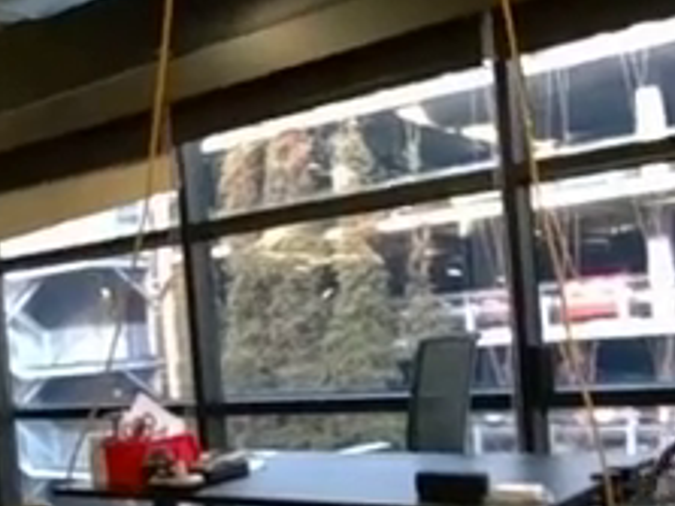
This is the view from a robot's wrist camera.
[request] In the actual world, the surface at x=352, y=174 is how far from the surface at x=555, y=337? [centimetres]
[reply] They're about 109.7 centimetres apart.
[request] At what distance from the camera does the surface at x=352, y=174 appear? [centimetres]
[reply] 425.0 centimetres.
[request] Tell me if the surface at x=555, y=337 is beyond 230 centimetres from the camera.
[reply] Yes
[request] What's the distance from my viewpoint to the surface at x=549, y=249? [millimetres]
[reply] About 3832 millimetres.
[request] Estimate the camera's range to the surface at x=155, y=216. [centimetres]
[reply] Looks like 470.5 centimetres.
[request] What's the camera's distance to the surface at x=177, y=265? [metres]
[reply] That's 4.657 metres.
